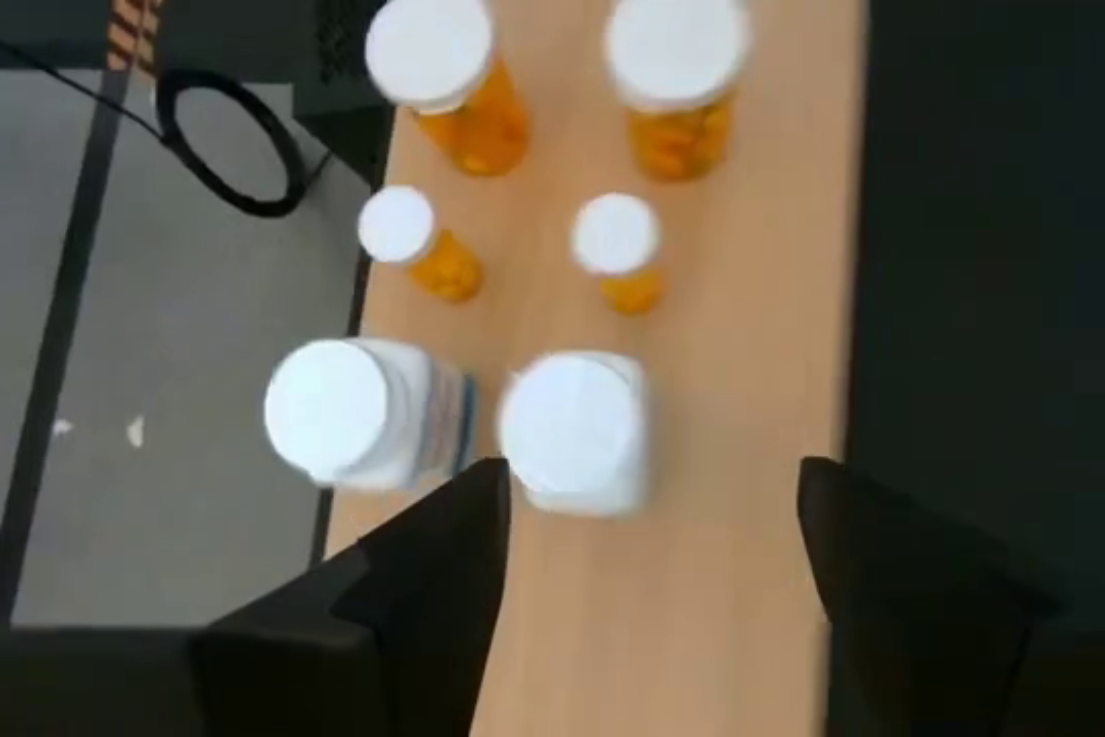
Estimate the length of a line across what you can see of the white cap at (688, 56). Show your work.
True span: about 4.4 cm
Endpoints: (606, 56), (745, 56)
Span in the image = 745 - 606 = 139 px
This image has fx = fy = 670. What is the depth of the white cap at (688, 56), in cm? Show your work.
Distance from the camera = focal length * true span / span in the image = 670 * 4.4 / 139 = 21.2 cm
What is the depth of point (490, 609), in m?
0.093
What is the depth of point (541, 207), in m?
0.280
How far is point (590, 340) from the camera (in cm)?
26.8
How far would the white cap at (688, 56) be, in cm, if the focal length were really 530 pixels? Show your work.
Distance from the camera = focal length * true span / span in the image = 530 * 4.4 / 139 = 16.8 cm
